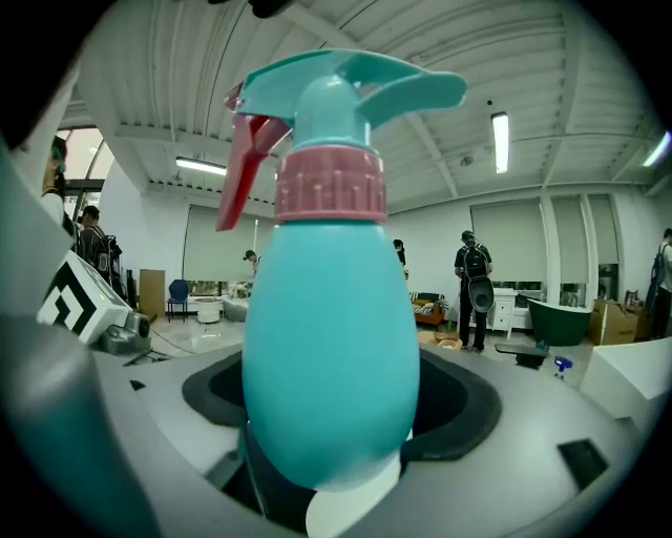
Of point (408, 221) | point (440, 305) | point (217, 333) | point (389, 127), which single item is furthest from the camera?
point (408, 221)

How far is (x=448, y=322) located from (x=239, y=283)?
191.78 inches

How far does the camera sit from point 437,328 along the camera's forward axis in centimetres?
258.6

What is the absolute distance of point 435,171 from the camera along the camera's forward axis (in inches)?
90.62

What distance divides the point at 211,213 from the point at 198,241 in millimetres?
735

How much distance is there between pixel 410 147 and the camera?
72.86 inches

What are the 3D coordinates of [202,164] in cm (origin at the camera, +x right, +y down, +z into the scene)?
(-188.3, -146.7, 163.0)

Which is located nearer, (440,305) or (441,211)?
(440,305)

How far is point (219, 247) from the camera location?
11.208 ft

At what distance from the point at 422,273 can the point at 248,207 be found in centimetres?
461.8

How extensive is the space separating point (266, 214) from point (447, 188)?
4.455 metres

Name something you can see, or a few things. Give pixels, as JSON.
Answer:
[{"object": "spray bottle", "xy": [326, 314]}]

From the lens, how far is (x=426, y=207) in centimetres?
338.7

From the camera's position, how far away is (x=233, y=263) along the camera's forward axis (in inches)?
143.90

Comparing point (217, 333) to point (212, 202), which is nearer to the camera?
point (217, 333)

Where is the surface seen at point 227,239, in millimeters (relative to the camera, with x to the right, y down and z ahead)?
(-2686, -710, 3522)

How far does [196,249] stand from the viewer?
305.7 cm

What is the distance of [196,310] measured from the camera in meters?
2.685
